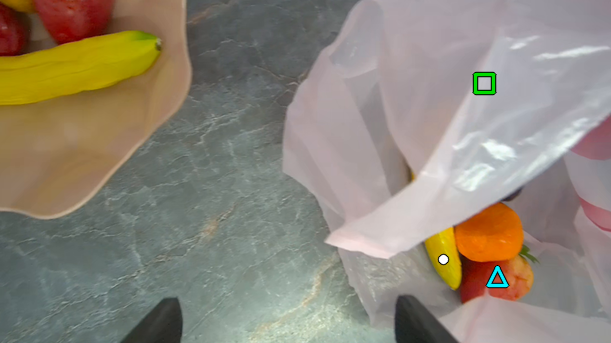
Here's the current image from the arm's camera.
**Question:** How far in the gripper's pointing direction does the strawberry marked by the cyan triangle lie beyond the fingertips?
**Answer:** 12.7 cm

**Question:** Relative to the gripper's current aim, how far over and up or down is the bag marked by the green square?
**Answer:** right: 7.8 cm; up: 6.3 cm

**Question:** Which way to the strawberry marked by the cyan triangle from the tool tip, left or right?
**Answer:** right

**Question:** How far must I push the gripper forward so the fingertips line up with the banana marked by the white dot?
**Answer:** 13.9 cm

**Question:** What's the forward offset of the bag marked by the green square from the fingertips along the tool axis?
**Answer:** 4.4 cm

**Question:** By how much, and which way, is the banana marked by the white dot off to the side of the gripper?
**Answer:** right: 15.9 cm

